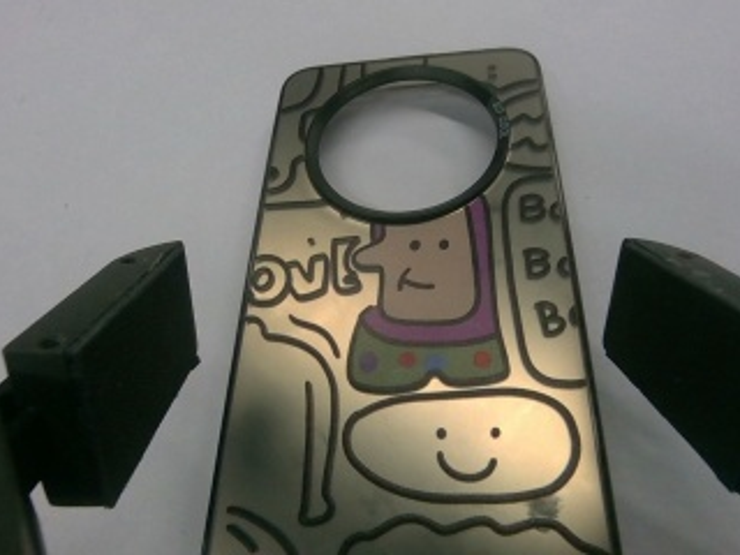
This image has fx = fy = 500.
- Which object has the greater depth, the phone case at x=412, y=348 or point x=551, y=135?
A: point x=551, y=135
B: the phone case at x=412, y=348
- A
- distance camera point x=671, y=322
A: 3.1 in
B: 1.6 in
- A
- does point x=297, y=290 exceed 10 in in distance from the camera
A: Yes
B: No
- B
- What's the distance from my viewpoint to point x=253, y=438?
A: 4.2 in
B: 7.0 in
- A
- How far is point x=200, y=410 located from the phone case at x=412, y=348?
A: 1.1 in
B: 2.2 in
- B
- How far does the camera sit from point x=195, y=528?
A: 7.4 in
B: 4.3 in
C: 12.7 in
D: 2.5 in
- B
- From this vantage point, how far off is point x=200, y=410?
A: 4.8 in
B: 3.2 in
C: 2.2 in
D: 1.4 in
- A
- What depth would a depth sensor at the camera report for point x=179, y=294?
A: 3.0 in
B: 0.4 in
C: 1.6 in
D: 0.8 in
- A
